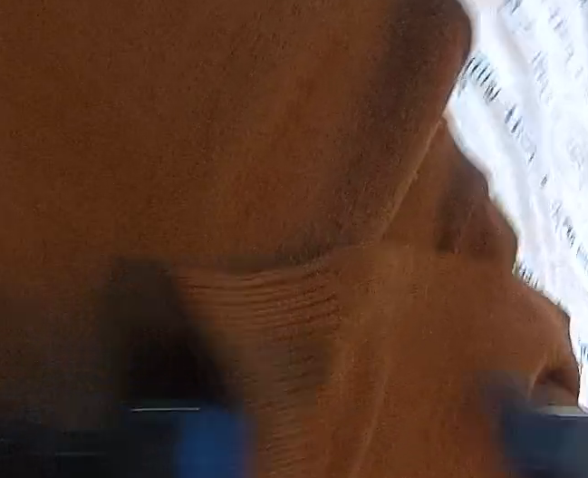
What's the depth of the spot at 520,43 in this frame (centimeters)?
35 cm or so.
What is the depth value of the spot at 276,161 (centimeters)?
Somewhere near 17 cm.
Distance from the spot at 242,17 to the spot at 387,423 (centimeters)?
Somewhere around 12 cm.
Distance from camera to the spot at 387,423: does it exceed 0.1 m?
yep
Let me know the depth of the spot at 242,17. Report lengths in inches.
Looks like 6 in.
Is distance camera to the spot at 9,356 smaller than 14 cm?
yep
